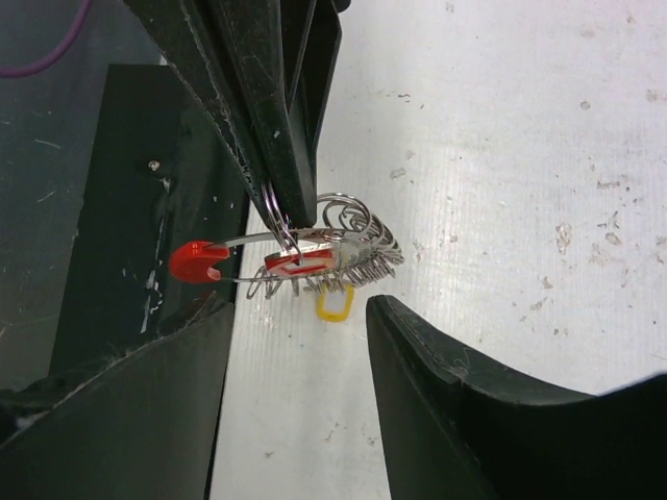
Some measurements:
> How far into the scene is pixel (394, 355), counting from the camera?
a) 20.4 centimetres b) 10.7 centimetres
b
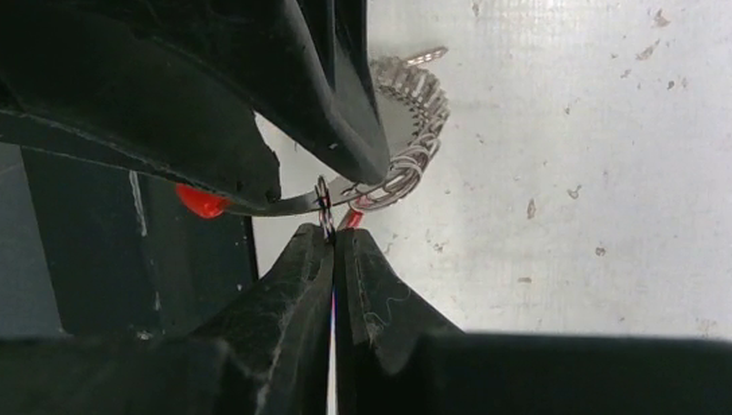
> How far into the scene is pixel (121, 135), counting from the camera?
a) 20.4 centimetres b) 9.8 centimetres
b
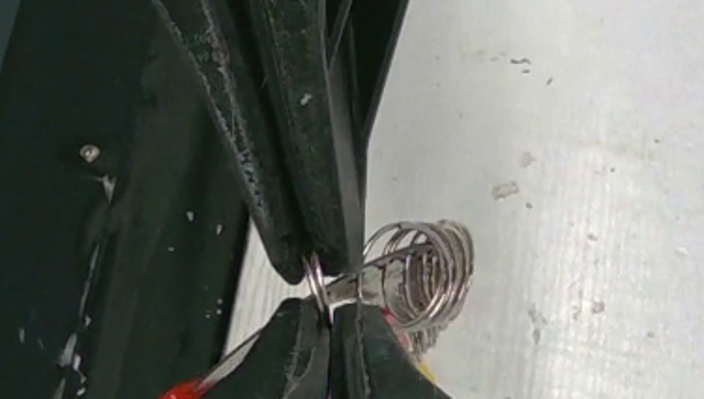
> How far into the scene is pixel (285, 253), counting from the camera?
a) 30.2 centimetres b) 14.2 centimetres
b
